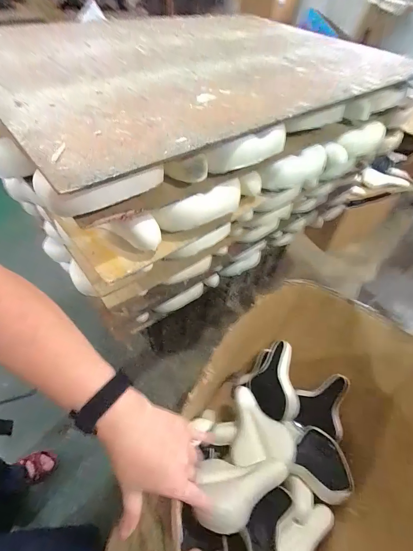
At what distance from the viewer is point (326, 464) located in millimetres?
824

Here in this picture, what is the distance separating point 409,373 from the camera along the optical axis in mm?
793

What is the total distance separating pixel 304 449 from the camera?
2.842ft

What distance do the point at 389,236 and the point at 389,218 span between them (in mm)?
114

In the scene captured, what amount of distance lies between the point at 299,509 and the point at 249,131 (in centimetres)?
93.3

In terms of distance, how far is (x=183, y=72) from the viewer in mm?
614

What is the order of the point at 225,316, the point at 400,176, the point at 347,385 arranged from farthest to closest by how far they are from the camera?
the point at 400,176 → the point at 225,316 → the point at 347,385

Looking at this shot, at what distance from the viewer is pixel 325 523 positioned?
2.433 feet

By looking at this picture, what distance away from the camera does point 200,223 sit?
1.729ft

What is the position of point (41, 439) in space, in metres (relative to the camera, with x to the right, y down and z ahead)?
(-0.596, 0.592, 1.011)

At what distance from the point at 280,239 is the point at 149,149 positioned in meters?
0.721

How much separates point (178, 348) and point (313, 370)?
559 millimetres

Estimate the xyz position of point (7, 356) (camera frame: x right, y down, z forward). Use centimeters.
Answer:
(-21.2, 8.7, 29.8)

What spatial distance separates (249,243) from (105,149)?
53.7 cm

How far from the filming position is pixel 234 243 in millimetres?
809

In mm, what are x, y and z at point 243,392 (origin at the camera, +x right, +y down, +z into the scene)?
(124, 393, 942)

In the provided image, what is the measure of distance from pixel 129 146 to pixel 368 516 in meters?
0.952

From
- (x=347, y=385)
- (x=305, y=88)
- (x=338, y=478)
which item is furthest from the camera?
(x=347, y=385)

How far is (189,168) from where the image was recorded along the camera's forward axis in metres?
0.465

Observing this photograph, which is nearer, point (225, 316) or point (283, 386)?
point (283, 386)

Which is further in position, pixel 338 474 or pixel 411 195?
pixel 411 195

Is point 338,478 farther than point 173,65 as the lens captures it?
Yes

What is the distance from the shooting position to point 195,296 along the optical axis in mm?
884
